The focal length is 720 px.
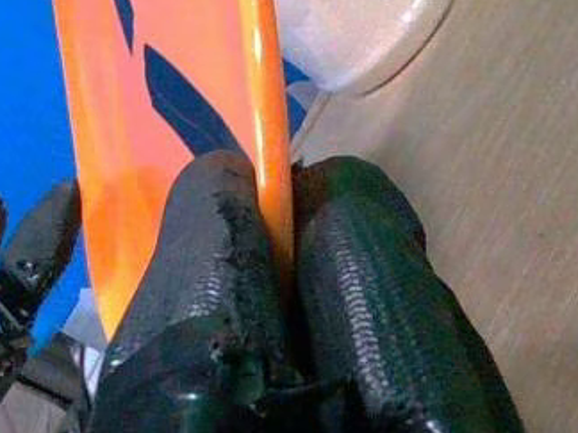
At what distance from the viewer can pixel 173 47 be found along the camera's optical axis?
0.468ft

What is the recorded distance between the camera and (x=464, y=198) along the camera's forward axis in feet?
0.95

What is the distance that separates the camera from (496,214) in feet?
0.88

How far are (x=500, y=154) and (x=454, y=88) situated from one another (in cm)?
6.9

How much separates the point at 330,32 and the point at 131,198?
0.688 ft

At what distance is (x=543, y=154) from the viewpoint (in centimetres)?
26.5

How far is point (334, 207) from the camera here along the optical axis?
77 millimetres

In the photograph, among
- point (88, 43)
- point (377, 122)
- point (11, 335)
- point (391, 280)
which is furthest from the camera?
point (377, 122)

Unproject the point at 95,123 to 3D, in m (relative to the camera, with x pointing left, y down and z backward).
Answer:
(0.066, -0.031, -0.238)

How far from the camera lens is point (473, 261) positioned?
266mm

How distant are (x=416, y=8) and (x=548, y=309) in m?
0.20

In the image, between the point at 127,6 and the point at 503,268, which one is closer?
the point at 127,6

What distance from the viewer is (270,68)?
7.7cm

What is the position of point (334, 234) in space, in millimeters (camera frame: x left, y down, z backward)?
(-4, 2, -74)

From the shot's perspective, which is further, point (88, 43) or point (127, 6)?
point (88, 43)

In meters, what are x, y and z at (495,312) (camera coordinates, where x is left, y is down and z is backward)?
(-0.066, 0.030, -0.244)

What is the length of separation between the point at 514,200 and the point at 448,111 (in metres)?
0.08

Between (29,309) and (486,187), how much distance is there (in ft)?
0.63

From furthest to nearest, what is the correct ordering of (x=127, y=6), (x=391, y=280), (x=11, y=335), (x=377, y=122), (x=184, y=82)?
1. (x=377, y=122)
2. (x=11, y=335)
3. (x=127, y=6)
4. (x=184, y=82)
5. (x=391, y=280)

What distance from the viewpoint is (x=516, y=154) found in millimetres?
277

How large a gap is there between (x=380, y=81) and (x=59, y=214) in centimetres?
19.9

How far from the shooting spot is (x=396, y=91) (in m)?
0.39

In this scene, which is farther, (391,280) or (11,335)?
(11,335)
